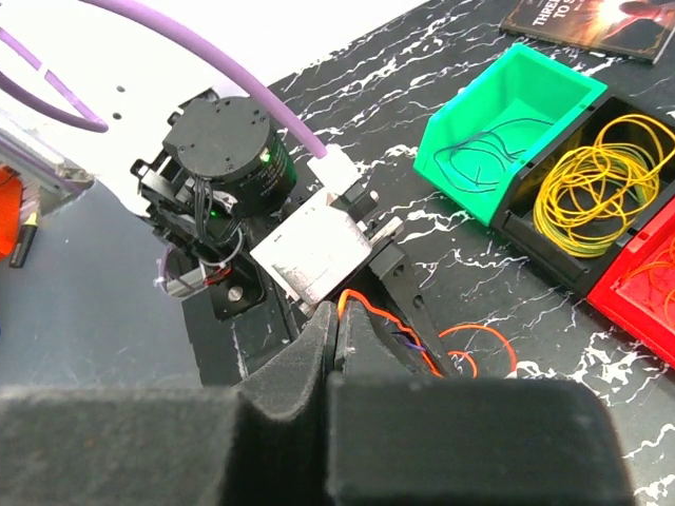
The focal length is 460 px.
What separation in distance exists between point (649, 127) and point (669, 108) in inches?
4.48

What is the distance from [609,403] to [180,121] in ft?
1.368

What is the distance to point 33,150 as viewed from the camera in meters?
0.737

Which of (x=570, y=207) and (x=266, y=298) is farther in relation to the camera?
(x=266, y=298)

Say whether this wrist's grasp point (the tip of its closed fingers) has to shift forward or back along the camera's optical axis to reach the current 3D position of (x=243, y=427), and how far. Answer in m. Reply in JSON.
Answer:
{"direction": "back", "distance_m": 0.111}

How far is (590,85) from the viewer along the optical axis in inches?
18.06

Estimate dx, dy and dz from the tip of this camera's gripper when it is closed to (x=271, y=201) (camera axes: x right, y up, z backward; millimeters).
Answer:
(-41, 51, -136)

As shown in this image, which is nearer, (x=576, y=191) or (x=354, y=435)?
(x=354, y=435)

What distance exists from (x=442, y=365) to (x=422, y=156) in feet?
0.976

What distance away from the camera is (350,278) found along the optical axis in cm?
25.5

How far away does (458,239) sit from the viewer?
0.518 m

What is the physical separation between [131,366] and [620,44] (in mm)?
742

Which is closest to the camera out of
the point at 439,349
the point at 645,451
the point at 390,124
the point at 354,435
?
the point at 354,435

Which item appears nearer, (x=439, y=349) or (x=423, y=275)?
(x=439, y=349)

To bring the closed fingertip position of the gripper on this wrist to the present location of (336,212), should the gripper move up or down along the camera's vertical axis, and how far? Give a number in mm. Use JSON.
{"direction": "up", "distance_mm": 38}

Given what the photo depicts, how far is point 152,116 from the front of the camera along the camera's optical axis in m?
0.341

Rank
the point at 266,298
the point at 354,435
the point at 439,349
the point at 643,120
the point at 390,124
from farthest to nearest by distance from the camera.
the point at 390,124
the point at 266,298
the point at 643,120
the point at 439,349
the point at 354,435

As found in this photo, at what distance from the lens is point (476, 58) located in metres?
0.634

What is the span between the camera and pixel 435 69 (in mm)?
650

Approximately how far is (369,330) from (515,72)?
0.519 m

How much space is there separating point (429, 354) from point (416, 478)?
11.08 inches

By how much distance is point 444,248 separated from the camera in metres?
0.518

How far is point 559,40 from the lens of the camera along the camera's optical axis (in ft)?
1.938

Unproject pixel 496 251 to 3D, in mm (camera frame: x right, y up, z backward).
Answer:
(176, 2, -496)

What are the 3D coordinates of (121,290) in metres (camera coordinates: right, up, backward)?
(-0.303, -0.053, -0.659)

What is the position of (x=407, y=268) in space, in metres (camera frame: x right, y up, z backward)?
(0.042, -0.009, -0.269)

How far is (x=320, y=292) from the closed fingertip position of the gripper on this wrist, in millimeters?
72
